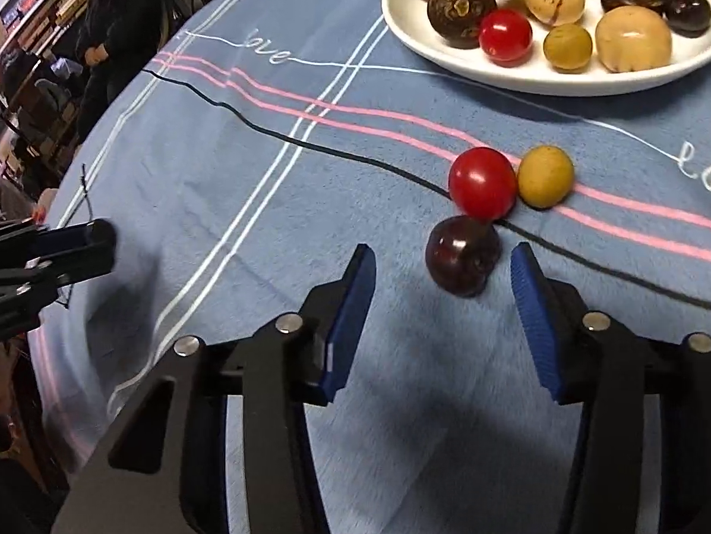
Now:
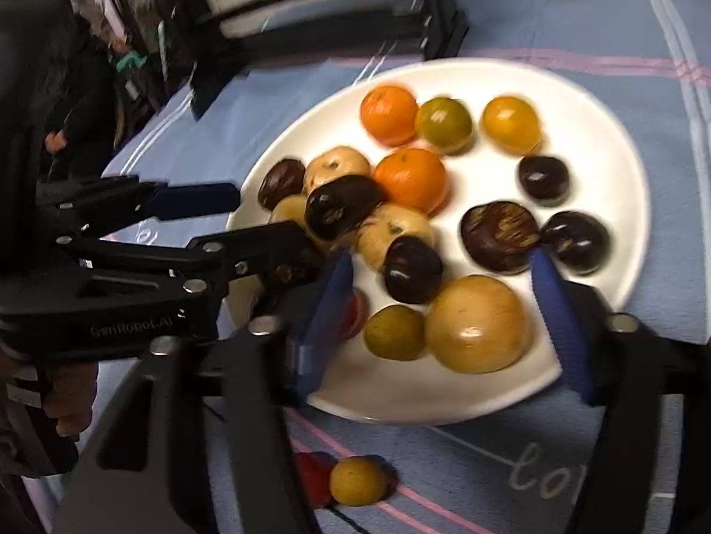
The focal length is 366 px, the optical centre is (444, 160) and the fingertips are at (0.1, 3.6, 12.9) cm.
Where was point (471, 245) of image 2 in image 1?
[613, 4]
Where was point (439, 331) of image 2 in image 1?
[605, 35]
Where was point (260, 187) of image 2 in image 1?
out of view
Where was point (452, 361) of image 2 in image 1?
[615, 60]
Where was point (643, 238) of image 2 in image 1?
out of view
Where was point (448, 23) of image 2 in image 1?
out of view
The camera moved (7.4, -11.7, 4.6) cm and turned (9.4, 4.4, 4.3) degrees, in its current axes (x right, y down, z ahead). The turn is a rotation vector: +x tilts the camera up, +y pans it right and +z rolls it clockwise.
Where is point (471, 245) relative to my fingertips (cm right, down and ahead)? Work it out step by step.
Same point in image 1: (613, 4)
Lens distortion: too large to triangulate
Estimated depth ≈ 18.1 cm
Right of the camera = (x - centre x) × depth / focal length = (471 - 444) × 18.1 / 366 = 1.3 cm
Down from the camera = (y - centre y) × depth / focal length = (245 - 160) × 18.1 / 366 = 4.2 cm
From the fingertips = (right, down, depth) - fingertips = (1.3, 4.2, 18.1) - (0.1, 3.6, 12.9) = (1.2, 0.6, 5.2) cm
Between the fingers? no
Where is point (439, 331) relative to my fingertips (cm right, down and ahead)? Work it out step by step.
Same point in image 1: (605, 35)
Lens distortion: too large to triangulate
Estimated depth ≈ 14.3 cm
Right of the camera ≈ -0.2 cm
Down from the camera ≈ 7.2 cm
From the fingertips = (right, down, depth) - fingertips = (-0.2, 7.2, 14.3) - (0.1, 3.6, 12.9) = (-0.3, 3.6, 1.4) cm
Between the fingers? no
